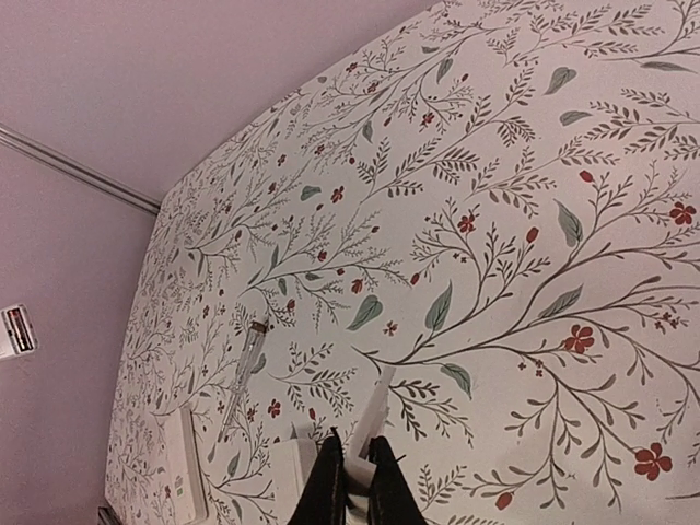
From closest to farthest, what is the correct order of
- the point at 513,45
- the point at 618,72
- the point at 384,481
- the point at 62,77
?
the point at 384,481 → the point at 618,72 → the point at 513,45 → the point at 62,77

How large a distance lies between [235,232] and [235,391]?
20.7 centimetres

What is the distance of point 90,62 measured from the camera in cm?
44.4

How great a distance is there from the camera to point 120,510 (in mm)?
473

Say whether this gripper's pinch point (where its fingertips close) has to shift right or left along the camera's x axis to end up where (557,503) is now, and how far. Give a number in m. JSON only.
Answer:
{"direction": "right", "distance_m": 0.101}

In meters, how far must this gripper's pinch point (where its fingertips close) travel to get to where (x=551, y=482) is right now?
0.127

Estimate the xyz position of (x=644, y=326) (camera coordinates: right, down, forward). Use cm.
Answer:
(14.5, 3.2, 14.3)

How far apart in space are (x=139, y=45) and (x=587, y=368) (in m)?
0.634

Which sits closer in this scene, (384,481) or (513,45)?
(384,481)

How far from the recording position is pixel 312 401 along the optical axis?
275 millimetres

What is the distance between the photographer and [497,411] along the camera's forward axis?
18.2cm

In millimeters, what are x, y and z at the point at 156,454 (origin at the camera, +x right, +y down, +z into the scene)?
(-274, 272, 427)

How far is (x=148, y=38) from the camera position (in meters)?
0.420

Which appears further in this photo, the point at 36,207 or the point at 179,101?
the point at 36,207

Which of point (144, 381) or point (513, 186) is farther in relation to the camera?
point (144, 381)

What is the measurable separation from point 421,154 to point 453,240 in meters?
0.086

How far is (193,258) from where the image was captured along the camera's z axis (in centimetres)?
53.7

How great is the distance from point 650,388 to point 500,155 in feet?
0.574

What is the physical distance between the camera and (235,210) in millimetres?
484

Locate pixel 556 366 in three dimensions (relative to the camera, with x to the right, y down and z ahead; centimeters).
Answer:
(10.6, 5.5, 16.9)

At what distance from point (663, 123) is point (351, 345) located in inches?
10.29

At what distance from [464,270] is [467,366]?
6.1cm

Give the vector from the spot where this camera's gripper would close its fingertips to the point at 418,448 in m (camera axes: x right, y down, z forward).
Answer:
(0.039, 0.061, 0.110)

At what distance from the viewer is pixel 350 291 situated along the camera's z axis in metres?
0.288

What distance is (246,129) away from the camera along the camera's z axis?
577 millimetres

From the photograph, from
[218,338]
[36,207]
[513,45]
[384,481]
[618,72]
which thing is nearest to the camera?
[384,481]

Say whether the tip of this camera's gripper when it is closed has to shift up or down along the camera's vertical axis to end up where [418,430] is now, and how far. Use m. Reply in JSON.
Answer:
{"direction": "down", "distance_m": 0.051}
